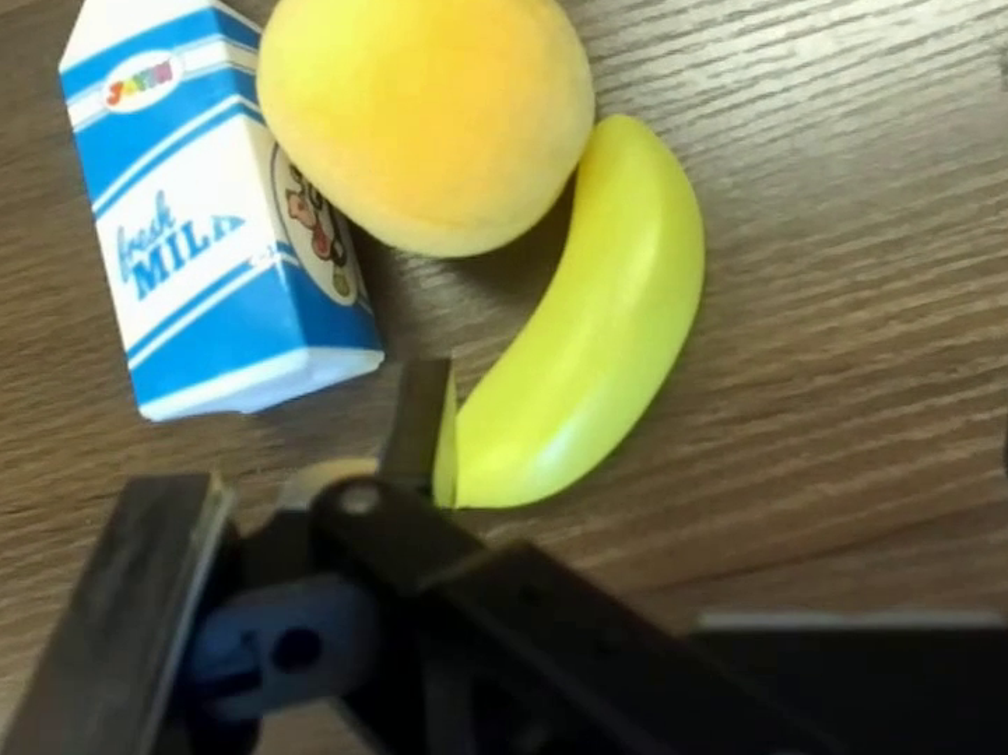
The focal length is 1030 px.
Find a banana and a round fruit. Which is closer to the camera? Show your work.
Banana: pixel (617, 319), depth ~ 20.6 cm
Round fruit: pixel (427, 80), depth ~ 18.0 cm
Depths: 18.0 < 20.6
Closer: round fruit
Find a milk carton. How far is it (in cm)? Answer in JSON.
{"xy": [210, 220], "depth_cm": 20.3}
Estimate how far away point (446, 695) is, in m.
0.10
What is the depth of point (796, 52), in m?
0.23
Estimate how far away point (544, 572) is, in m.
0.09
